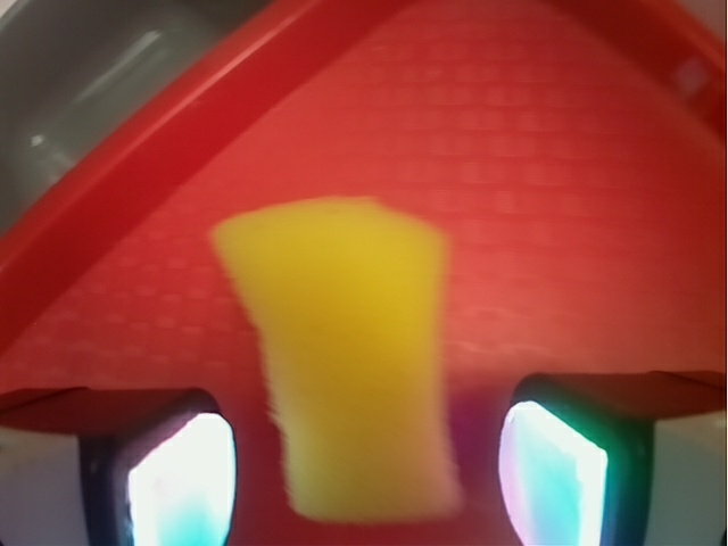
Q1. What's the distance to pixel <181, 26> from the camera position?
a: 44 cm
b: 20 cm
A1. b

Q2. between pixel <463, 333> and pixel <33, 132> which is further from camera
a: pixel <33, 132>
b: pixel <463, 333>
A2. a

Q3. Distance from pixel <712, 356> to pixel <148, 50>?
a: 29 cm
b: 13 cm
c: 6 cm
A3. a

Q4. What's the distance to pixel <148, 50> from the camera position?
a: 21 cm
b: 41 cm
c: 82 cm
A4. a

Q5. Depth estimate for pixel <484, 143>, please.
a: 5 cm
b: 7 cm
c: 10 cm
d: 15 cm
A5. c

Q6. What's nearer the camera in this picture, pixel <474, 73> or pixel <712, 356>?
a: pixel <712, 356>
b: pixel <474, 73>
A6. a

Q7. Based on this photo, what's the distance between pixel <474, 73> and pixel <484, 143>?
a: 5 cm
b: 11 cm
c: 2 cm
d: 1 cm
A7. c

